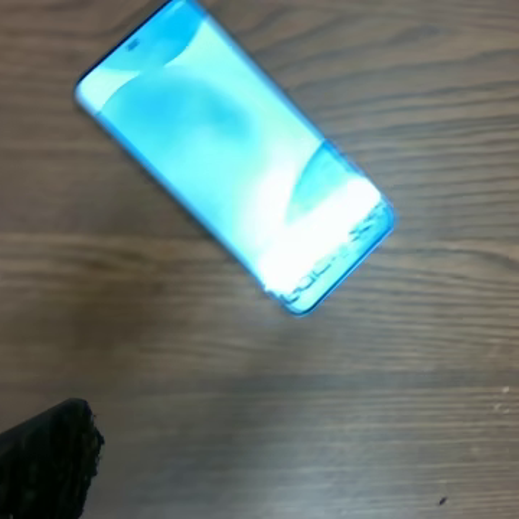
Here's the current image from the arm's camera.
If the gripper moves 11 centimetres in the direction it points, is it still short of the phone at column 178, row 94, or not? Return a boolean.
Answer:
true
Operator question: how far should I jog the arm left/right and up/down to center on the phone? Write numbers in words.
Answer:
left seven centimetres, up five centimetres
